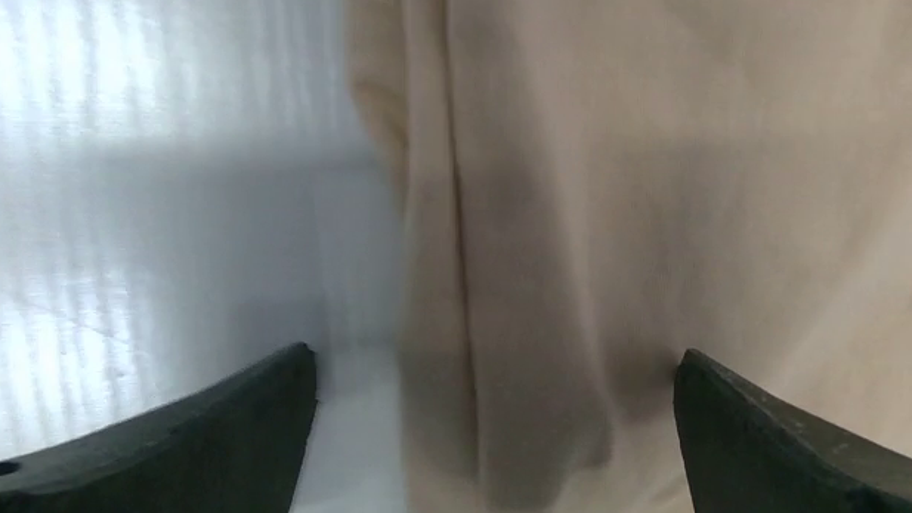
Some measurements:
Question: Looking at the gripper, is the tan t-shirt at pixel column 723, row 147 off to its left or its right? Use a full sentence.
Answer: The side of the gripper that the tan t-shirt at pixel column 723, row 147 is on is the right.

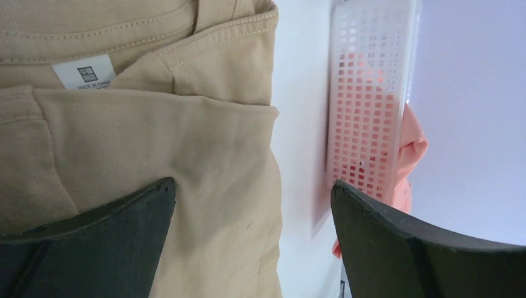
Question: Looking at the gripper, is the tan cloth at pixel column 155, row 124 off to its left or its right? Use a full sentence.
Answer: The side of the gripper that the tan cloth at pixel column 155, row 124 is on is the left.

